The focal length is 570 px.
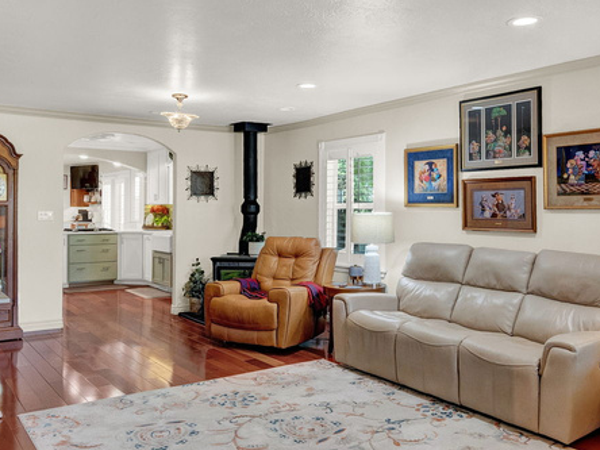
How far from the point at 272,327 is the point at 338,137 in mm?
2345

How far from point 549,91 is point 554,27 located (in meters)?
1.09

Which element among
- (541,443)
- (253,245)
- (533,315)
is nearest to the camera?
(541,443)

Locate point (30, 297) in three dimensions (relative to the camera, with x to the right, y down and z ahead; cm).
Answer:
(-294, 81, 637)

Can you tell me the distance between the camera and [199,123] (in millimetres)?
7386

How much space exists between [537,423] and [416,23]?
2.45 metres

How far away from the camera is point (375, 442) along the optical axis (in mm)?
3256

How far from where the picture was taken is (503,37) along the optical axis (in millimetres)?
3514

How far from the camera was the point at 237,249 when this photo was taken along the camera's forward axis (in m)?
7.88

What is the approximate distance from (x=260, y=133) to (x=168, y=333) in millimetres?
2941

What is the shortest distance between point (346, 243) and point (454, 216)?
1646mm

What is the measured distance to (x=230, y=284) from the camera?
234 inches

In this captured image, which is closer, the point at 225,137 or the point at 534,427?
the point at 534,427

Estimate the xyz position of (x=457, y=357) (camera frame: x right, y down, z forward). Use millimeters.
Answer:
(1071, 896, 3749)

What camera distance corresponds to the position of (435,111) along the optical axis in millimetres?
5287

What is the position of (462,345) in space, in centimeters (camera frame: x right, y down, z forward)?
(110, 81, 372)

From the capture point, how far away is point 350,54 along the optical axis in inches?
157

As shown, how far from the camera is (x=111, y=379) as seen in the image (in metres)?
4.61

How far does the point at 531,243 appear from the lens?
447 cm

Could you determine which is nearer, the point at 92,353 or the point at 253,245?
the point at 92,353

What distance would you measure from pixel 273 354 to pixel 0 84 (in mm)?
3417

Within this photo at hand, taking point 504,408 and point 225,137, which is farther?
point 225,137

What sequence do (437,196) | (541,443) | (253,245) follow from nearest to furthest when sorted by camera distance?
(541,443), (437,196), (253,245)
